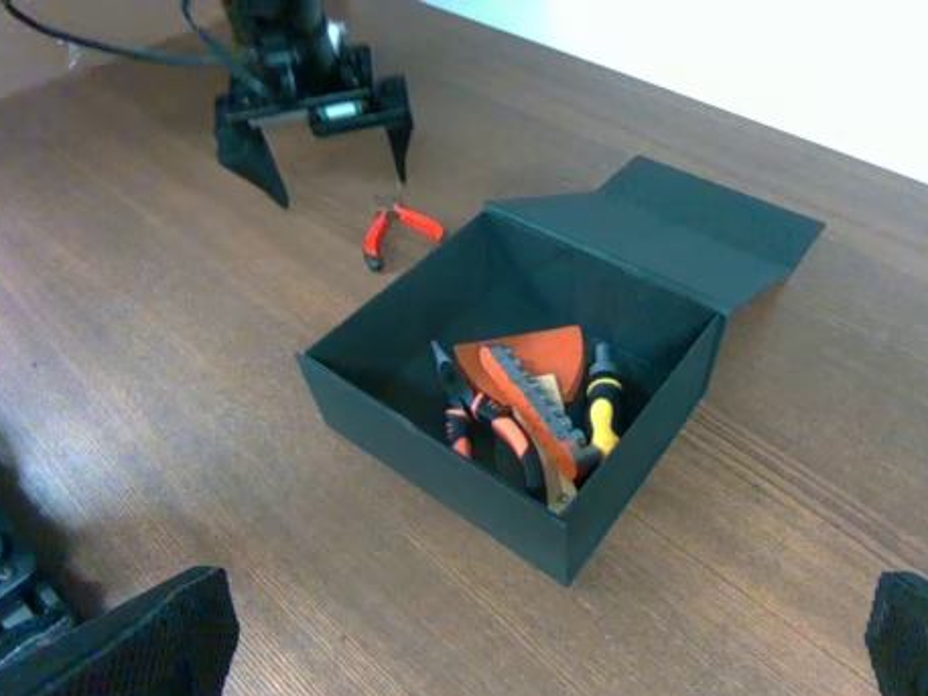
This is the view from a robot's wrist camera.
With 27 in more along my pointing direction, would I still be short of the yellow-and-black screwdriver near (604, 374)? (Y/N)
N

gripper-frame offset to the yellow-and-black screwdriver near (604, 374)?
The gripper should go 3.5 cm to the right, 13.0 cm down and 35.0 cm forward.

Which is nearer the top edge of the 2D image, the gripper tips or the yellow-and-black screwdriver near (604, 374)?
The yellow-and-black screwdriver near (604, 374) is nearer the top of the 2D image than the gripper tips.

